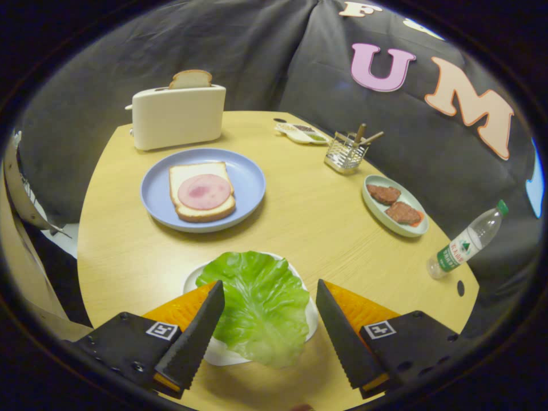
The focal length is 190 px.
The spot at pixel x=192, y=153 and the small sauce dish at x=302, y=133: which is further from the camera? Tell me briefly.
The small sauce dish at x=302, y=133 is the farther one.
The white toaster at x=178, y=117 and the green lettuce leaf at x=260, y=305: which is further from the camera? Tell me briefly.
The white toaster is the farther one.
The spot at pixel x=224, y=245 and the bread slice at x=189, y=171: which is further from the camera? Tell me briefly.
The bread slice at x=189, y=171 is the farther one.
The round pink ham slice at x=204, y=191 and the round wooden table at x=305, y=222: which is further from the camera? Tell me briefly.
The round wooden table is the farther one.
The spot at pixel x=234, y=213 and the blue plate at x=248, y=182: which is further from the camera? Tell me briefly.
The blue plate at x=248, y=182 is the farther one.
